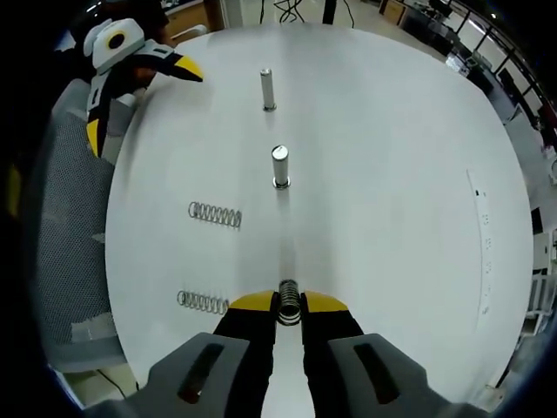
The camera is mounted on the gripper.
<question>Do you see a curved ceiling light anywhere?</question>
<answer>No.</answer>
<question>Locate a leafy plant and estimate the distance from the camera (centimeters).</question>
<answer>This photo doesn't show any leafy plant.</answer>
<question>Find a spring. Give the pixel, then the depth in centimeters.</question>
<answer>289,305, 11 centimetres</answer>
